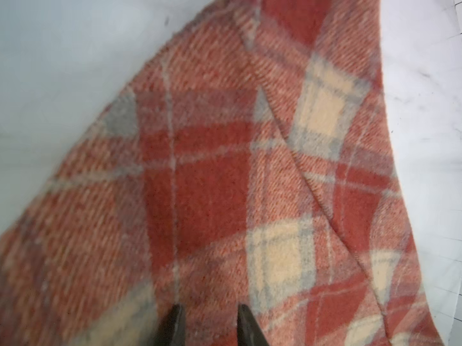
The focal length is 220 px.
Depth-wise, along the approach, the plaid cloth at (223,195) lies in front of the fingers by 0.027 m.
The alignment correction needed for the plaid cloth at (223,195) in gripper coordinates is 0.010 m right and 0.041 m up.
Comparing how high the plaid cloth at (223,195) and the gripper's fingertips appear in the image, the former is higher.
